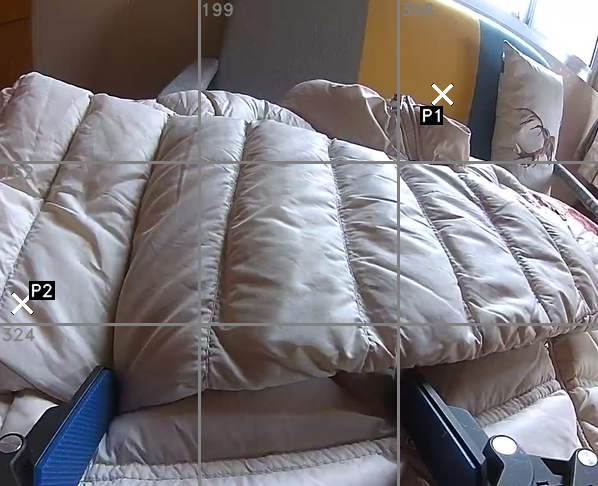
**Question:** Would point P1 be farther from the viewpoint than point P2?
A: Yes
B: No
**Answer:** A: Yes

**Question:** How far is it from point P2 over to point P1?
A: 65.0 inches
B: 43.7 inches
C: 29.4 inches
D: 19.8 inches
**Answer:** B: 43.7 inches

